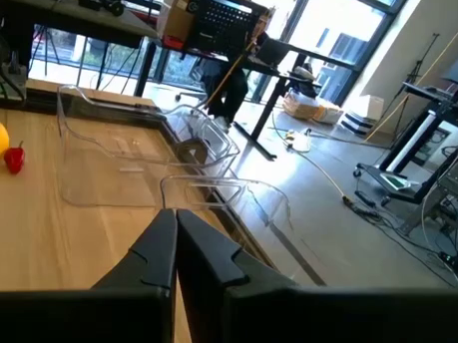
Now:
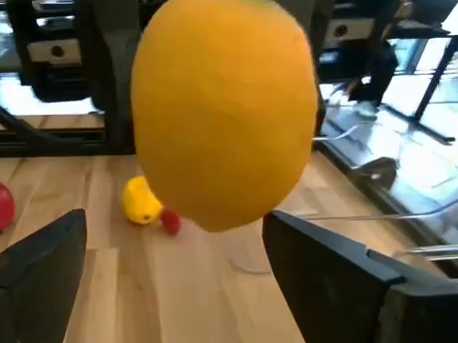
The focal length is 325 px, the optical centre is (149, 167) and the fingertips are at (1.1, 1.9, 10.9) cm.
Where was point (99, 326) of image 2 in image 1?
out of view
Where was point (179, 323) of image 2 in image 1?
[3, 236]
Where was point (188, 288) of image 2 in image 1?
[18, 213]
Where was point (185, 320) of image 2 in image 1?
[9, 234]
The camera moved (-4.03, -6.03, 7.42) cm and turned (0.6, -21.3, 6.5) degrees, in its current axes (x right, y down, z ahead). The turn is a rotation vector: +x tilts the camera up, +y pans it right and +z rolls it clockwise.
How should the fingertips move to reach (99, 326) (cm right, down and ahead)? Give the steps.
Same point in image 1: out of view, so can't triangulate
Depth by eye ≈ 30.4 cm
Right of the camera = (x - centre x) × depth / focal length = (99 - 149) × 30.4 / 325 = -4.7 cm
Down from the camera = (y - centre y) × depth / focal length = (326 - 167) × 30.4 / 325 = 14.9 cm
Offset = (right, down, depth) - fingertips = (-4.7, 14.9, 30.4) - (1.1, 1.9, 10.9) = (-5.8, 13.0, 19.5) cm
Is that point where the fingertips would close? no
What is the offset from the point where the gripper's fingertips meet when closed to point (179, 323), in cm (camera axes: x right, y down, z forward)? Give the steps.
Same point in image 1: (3, 236)
Lens distortion: small
Without the rotation = (3, 236) rotated by (-0.6, 21.3, -6.5) degrees = (140, 242)
Shift in y = 242 - 323 = -81 px
Pixels from centre = 242 - 167 = 75 px
Depth = (focal length × move down - pixels from centre × move ahead) / shift = (325 × (-6.03) - 75 × 7.42) / (-81) = (-1959.75 - 556.5) / (-81) = -2516.25 / (-81) = 31.1 cm
Right of the camera = (x - centre x) × depth / focal length = (179 - 149) × 31.1 / 325 = 2.9 cm
Down from the camera = (y - centre y) × depth / focal length = (323 - 167) × 31.1 / 325 = 14.9 cm
Offset = (right, down, depth) - fingertips = (2.9, 14.9, 31.1) - (1.1, 1.9, 10.9) = (1.8, 13.0, 20.2) cm
Is that point where the fingertips would close? no
